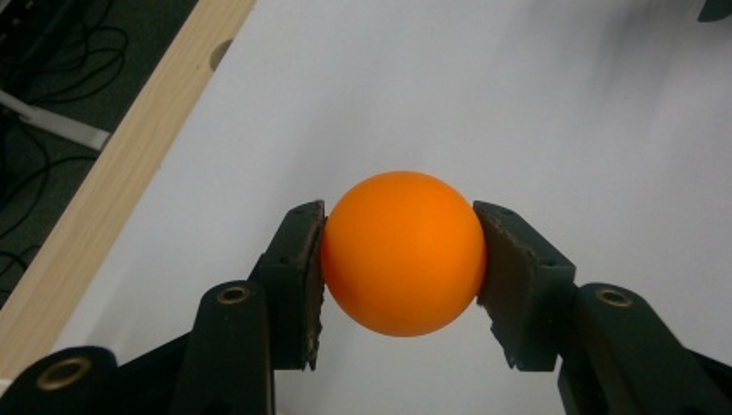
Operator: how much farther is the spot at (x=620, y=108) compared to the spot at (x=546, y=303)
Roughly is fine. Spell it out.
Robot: twenty-five centimetres
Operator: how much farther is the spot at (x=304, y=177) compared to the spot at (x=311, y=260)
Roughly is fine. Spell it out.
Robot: twenty-seven centimetres
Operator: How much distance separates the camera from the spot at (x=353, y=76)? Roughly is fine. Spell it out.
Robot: thirty-seven centimetres
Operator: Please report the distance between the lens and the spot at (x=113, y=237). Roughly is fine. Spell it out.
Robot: thirty-seven centimetres
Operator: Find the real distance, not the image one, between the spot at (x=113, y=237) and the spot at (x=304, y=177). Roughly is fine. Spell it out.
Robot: twenty-one centimetres
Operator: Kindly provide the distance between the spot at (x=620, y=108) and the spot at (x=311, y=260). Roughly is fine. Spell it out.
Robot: thirty-four centimetres
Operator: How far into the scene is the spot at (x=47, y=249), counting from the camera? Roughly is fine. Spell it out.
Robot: forty centimetres
